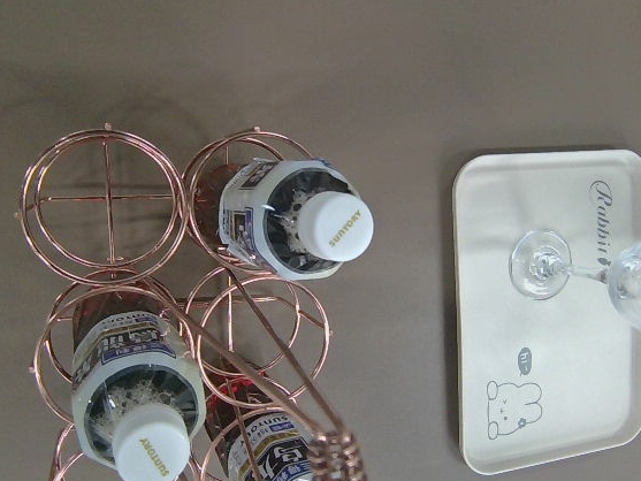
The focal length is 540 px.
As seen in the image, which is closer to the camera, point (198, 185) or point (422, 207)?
point (198, 185)

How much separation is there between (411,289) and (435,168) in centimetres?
11.2

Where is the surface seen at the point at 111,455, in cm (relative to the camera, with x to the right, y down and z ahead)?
(-9.6, 9.8, 24.1)

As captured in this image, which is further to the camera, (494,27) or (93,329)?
(494,27)

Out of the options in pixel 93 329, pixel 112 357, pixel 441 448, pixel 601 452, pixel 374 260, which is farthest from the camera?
pixel 601 452

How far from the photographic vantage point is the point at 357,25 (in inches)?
18.12

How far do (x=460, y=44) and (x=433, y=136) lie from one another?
8.7cm

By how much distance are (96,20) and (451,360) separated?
1.375 ft

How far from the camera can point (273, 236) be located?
269 millimetres

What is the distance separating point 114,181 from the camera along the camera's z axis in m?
0.412

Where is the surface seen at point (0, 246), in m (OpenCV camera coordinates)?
(-0.237, 0.005, 0.392)

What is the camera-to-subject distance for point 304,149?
1.463 ft

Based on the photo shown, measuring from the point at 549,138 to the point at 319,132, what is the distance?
9.12 inches

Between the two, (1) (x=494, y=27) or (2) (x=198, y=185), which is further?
(1) (x=494, y=27)

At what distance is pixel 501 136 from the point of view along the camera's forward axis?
50.7cm

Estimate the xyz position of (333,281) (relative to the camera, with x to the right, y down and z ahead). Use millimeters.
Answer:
(11, 36, 470)

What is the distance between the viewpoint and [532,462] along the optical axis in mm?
536

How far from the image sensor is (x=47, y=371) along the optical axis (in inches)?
16.00

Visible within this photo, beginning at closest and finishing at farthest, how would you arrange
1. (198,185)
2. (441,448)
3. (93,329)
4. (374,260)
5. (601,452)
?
(93,329)
(198,185)
(374,260)
(441,448)
(601,452)

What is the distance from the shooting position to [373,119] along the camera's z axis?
1.542ft

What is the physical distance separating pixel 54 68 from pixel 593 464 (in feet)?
2.071

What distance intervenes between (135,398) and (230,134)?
258 mm

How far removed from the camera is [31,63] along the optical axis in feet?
1.280
